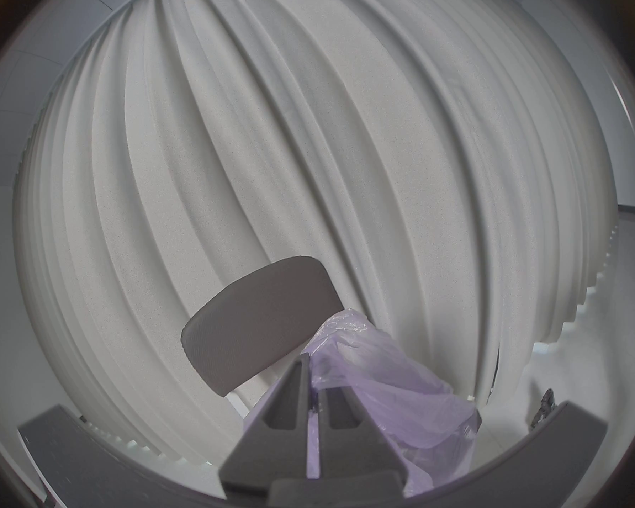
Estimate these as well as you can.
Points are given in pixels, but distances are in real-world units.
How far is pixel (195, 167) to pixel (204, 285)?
I get 306 mm.
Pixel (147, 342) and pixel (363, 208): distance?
approx 758 mm
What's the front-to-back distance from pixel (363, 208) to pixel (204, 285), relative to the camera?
Pixel (204, 285) is 82 mm farther back.
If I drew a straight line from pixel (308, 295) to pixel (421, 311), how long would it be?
~302 mm
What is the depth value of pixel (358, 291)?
The camera is 433 mm from pixel (358, 291).
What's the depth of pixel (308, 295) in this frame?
I'd say 448 mm.
